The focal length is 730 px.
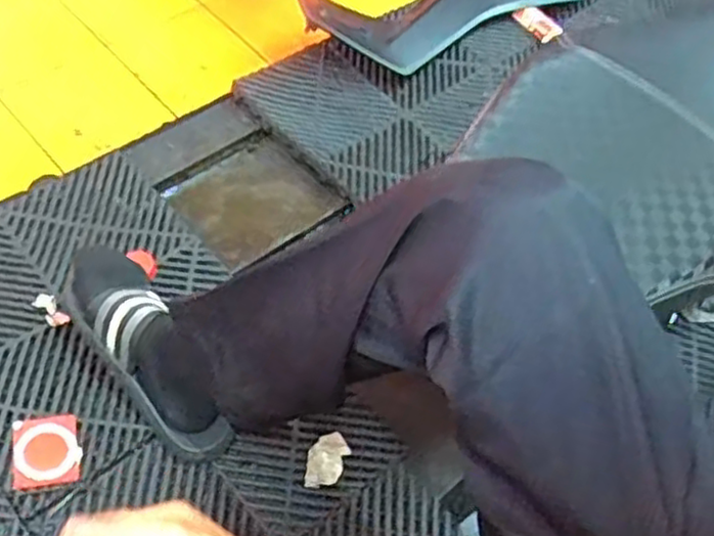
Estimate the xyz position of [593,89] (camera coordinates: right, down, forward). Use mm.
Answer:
(210, -158, 711)

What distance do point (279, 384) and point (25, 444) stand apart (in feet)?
1.119

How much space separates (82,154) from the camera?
3.533 ft

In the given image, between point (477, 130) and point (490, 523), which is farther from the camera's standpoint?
point (477, 130)

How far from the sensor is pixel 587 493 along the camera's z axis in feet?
1.456

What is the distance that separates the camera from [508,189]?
457 mm

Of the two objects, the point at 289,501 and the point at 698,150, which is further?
the point at 289,501

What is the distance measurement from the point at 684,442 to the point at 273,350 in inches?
13.55

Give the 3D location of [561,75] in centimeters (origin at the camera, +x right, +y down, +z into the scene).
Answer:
(18.4, -17.4, 72.2)

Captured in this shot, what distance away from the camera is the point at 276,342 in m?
0.652

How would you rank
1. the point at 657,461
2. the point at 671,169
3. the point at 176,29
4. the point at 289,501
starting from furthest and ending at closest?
the point at 176,29
the point at 289,501
the point at 671,169
the point at 657,461

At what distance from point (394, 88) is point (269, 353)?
698mm

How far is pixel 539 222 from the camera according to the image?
0.447 metres

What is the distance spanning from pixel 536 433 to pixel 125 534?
0.245 meters

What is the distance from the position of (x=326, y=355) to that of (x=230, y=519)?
0.297 m

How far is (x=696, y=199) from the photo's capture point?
2.178 ft

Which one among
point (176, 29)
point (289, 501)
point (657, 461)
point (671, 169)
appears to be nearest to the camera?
point (657, 461)

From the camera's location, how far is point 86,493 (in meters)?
0.769

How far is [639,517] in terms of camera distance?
438 mm

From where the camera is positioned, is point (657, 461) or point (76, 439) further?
point (76, 439)

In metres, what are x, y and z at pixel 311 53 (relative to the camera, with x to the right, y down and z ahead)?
(-0.082, -0.354, 1.265)

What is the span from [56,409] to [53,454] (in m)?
0.065

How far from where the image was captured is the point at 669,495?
43.5 centimetres
